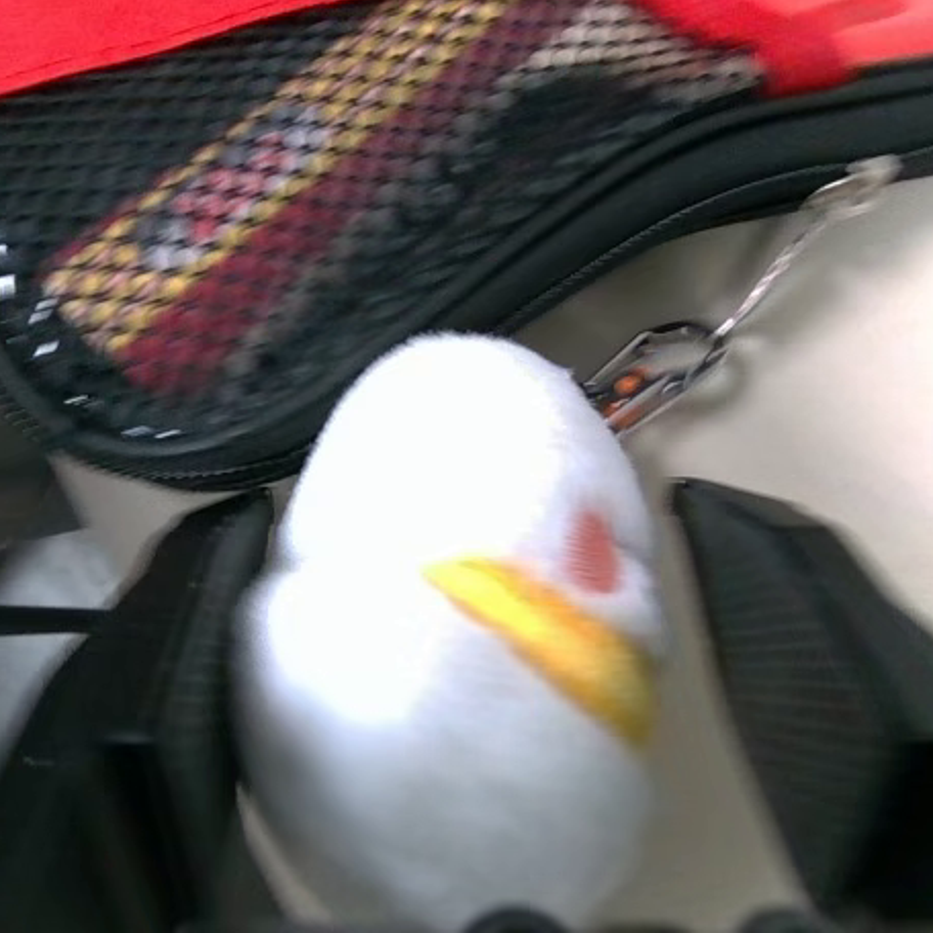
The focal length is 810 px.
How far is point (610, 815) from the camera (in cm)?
7.2
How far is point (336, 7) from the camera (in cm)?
12.2
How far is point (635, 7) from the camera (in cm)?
11.5
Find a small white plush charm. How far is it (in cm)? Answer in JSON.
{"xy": [451, 655], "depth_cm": 7.1}
